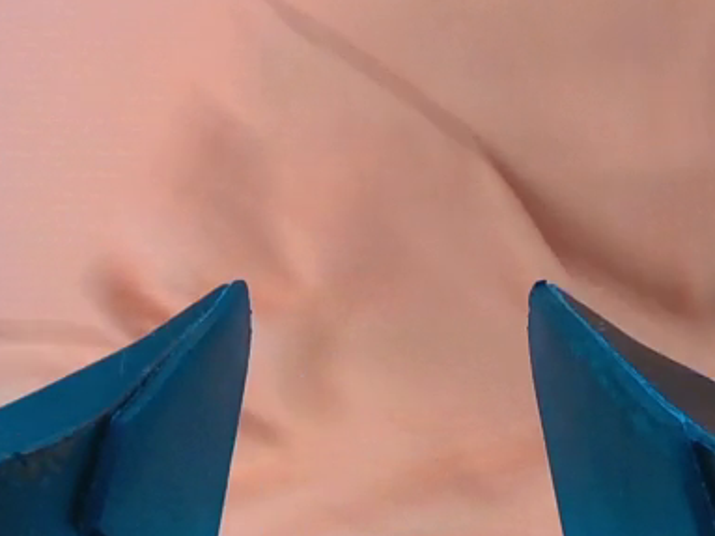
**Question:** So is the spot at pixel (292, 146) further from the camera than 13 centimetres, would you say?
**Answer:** Yes

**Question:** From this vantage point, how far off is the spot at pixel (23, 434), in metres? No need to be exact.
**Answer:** 0.08

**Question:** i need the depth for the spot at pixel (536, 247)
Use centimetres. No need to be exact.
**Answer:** 24

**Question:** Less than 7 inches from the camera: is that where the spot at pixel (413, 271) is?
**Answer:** No

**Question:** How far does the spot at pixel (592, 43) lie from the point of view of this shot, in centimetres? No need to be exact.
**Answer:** 21

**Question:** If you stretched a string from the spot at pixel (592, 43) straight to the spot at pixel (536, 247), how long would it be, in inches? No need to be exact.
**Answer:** 3

